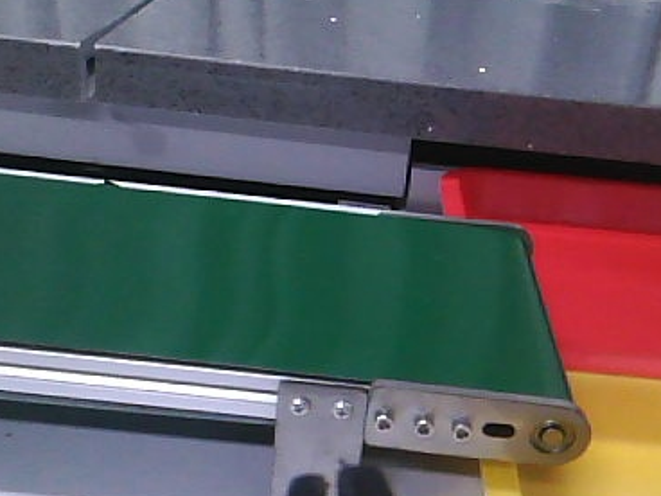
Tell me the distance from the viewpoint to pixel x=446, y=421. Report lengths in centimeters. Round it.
I'd say 32 centimeters.
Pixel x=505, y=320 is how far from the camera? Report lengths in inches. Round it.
Roughly 15 inches from the viewpoint.
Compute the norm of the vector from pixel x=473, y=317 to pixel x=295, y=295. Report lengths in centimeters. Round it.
Estimated: 8 centimeters.
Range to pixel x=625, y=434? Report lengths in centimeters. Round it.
About 41 centimeters.
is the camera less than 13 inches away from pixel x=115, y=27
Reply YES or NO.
NO
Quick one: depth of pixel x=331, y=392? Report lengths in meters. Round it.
I'd estimate 0.32 meters.
